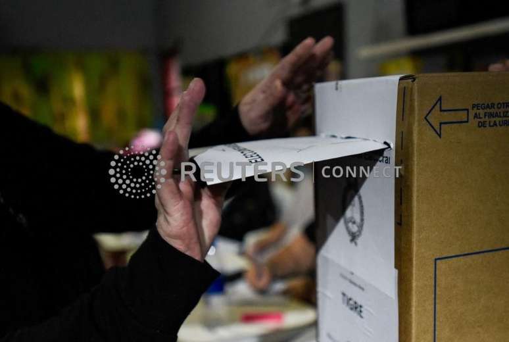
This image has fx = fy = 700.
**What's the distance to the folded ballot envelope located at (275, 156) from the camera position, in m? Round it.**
0.73m

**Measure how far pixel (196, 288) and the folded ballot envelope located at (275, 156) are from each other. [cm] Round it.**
16cm

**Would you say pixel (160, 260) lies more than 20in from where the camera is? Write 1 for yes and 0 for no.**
1

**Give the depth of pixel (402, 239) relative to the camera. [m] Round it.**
0.72m

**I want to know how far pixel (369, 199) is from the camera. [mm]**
776mm

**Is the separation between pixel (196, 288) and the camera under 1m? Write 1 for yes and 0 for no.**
1

